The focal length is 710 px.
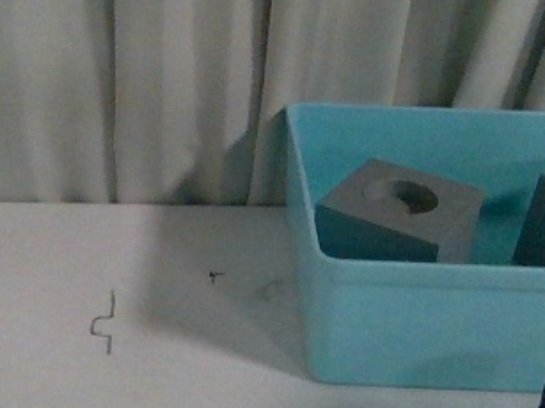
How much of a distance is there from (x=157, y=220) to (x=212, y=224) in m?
0.049

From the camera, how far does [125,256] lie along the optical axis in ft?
1.896

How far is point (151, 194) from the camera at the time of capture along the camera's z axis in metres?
0.649

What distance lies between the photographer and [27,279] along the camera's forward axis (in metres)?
0.540

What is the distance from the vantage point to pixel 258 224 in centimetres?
63.5

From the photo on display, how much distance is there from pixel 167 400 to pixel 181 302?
98mm

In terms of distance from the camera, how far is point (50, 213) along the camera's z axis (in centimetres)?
62.6

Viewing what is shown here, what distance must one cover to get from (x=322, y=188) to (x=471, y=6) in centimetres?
19.3

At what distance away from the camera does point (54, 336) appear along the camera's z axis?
1.604 ft

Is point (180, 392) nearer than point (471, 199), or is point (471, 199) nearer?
point (180, 392)

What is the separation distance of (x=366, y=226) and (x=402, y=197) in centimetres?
6.3

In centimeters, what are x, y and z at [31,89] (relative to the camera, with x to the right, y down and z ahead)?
(-20.0, -9.5, 56.8)

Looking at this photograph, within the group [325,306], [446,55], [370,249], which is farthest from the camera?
[446,55]

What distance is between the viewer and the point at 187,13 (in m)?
0.547

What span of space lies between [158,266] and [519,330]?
0.885 ft

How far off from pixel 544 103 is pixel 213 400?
38.6 centimetres

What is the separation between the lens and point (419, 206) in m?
0.533

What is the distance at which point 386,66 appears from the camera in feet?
1.992

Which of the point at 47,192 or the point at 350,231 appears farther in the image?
the point at 47,192

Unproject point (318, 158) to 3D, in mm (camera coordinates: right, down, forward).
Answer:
(39, -40, 636)

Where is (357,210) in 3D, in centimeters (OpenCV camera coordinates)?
(5.7, 0.4, 49.9)

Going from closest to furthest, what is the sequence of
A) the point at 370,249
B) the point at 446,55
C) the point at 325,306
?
the point at 325,306, the point at 370,249, the point at 446,55
